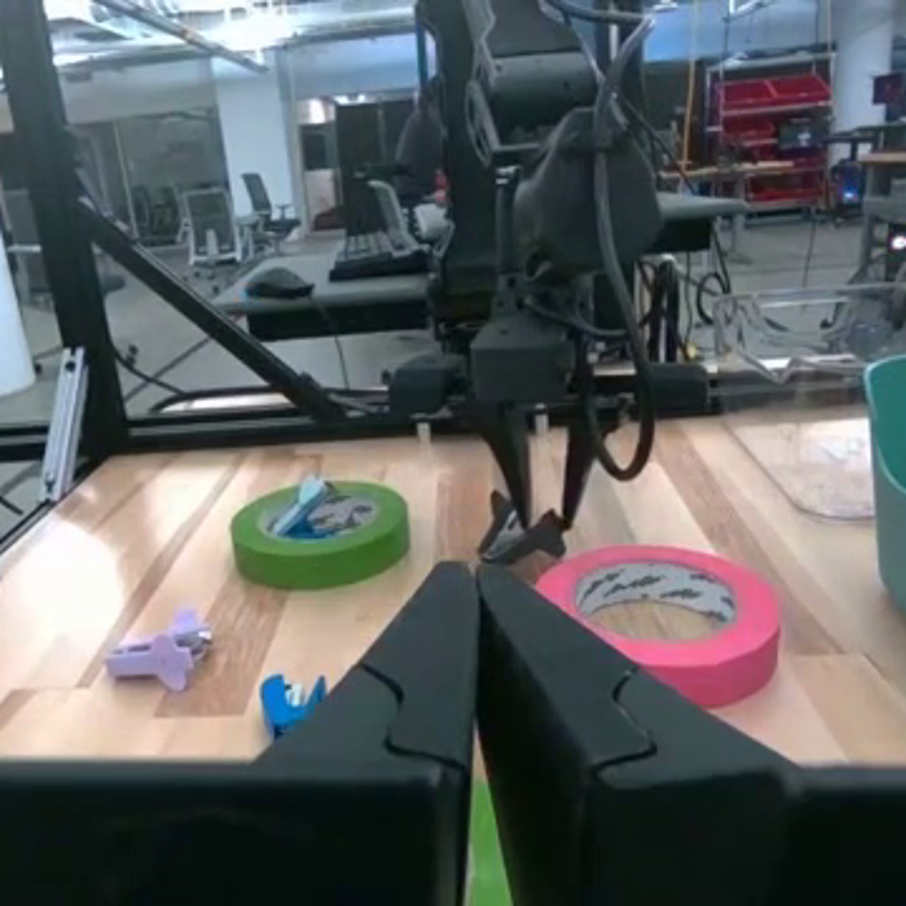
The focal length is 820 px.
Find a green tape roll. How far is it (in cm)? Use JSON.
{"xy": [348, 557], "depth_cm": 50.5}
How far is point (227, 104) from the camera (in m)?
4.578
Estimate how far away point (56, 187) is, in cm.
70.6
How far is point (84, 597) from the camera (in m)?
0.521
